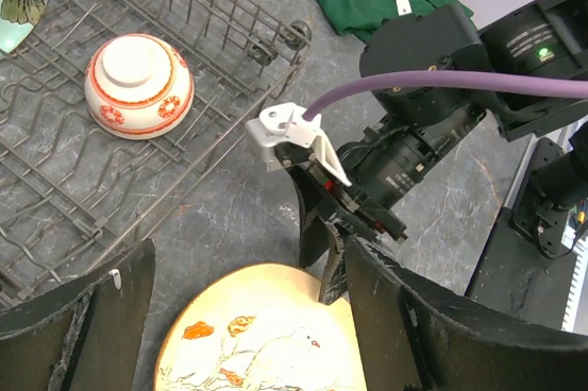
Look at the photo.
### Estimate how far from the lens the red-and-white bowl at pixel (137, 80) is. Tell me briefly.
The depth of the red-and-white bowl at pixel (137, 80) is 38.9cm.

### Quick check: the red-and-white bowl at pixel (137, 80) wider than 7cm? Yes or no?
yes

